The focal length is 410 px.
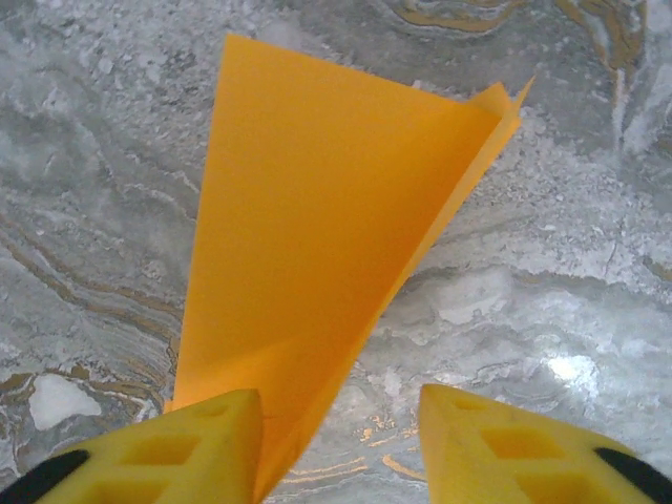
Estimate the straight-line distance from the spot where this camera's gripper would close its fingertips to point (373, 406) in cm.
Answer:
4.3

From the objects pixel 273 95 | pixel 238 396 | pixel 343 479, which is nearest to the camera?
pixel 238 396

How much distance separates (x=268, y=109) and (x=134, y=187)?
4.4 centimetres

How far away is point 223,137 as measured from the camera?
0.12m

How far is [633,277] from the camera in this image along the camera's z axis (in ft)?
0.42

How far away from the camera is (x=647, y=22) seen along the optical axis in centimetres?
11.4

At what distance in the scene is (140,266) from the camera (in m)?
0.12

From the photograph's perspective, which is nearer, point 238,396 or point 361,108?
point 238,396

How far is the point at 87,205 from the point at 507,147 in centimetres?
12.3

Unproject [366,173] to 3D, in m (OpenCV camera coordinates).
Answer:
(0.008, -0.022, 0.116)

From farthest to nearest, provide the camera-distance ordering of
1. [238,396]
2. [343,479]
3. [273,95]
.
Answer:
[343,479], [273,95], [238,396]

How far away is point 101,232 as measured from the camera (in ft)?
0.39

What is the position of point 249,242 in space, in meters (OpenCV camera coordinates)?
(-0.026, -0.003, 0.120)

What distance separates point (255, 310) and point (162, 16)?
0.280ft

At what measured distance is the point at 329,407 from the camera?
0.13 m

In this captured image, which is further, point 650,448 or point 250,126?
point 650,448

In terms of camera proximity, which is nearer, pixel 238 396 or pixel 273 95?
pixel 238 396

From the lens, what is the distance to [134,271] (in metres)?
0.12

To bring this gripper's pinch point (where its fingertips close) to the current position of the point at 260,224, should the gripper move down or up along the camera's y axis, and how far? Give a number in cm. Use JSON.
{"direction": "up", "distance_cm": 4.4}

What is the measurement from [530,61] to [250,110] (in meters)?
0.08

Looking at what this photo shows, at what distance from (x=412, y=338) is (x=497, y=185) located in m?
0.05

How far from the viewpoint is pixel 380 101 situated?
114 millimetres

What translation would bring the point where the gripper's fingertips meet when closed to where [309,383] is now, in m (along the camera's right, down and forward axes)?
(-0.010, 0.006, 0.036)

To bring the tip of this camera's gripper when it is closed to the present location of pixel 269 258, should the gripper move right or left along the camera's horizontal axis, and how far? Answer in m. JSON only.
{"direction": "left", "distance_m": 0.021}

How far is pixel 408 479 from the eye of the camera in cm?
13.7

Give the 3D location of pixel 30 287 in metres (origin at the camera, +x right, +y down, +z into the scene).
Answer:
(-0.091, 0.010, 0.121)
